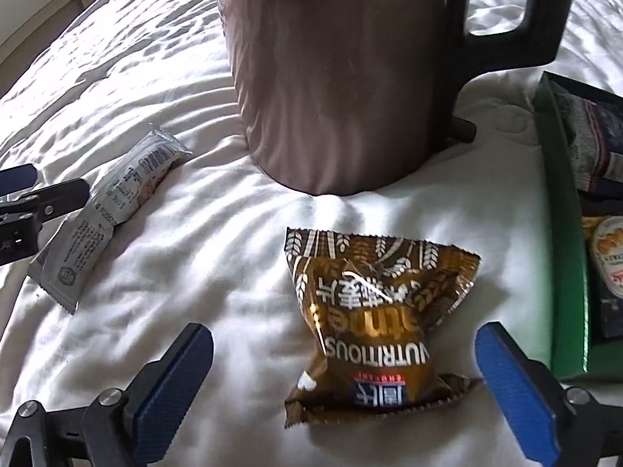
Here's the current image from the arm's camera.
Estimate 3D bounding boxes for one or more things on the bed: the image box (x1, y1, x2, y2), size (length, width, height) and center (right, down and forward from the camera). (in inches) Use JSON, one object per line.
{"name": "brown snack packet", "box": [285, 229, 480, 427], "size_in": [3.5, 3.4, 1.2], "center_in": [1.2, 1.4, 5.5]}

